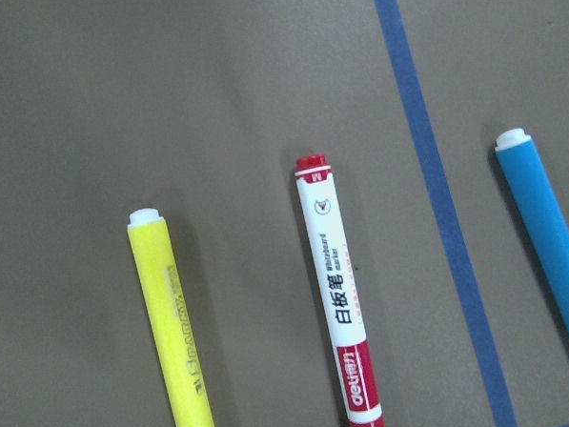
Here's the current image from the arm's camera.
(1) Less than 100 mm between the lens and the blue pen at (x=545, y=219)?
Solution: No
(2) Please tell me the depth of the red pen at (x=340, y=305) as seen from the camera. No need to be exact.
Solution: 173 mm
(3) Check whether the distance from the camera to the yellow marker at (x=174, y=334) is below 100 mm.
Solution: No
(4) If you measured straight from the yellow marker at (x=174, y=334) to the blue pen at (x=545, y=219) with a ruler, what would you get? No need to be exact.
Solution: 154 mm
